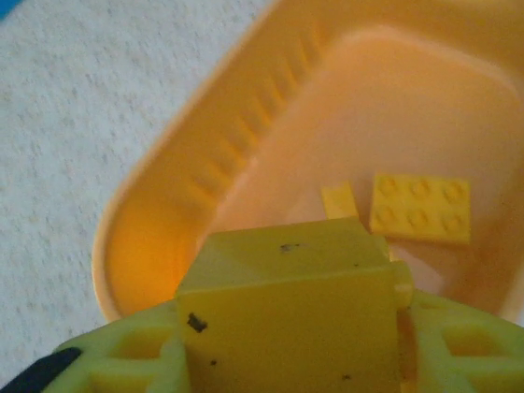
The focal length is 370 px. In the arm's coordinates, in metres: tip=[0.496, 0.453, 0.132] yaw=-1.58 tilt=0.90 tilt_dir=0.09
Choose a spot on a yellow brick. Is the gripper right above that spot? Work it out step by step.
Yellow brick: pixel (422, 208)
Spot straight below the gripper: (305, 308)
Error right in the picture ≈ 0.050 m
Error up in the picture ≈ 0.053 m
Picture right, in the arm's axes = (cos(yaw), sin(yaw)) = (cos(-1.58), sin(-1.58)) = (-0.009, -1.000)
Picture up, in the arm's axes = (-sin(yaw), cos(yaw)) = (1.000, -0.009)
Move = error right × picture right + error up × picture up = 0.050 × (-0.009, -1.000) + 0.053 × (1.000, -0.009) = (0.053, -0.050) m
Goal = tip + move = (0.496, 0.453) + (0.053, -0.050) = (0.549, 0.403) m
Distance to move = √(0.053² + (-0.050)²) = 0.073 m
Lined up (within 0.02 m)? 0.073 ≥ 0.02, so no
